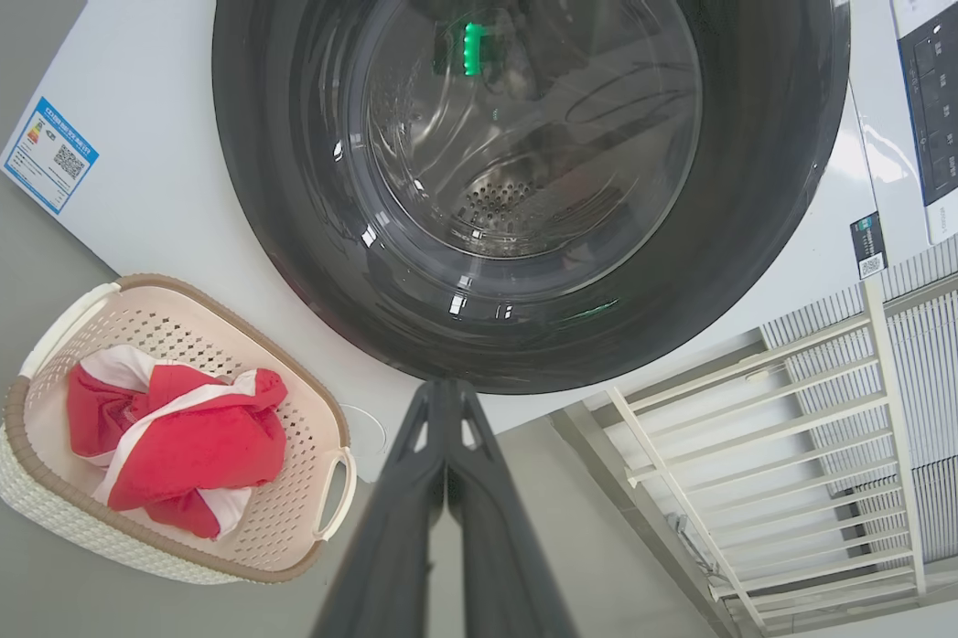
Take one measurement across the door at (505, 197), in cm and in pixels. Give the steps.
Physical size ≈ 47.7 cm
Endpoints: (237, 197), (812, 197)
Apparent size = 812 − 237 = 575 px
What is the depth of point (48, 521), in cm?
31.6
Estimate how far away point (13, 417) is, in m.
0.271
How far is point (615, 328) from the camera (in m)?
0.427
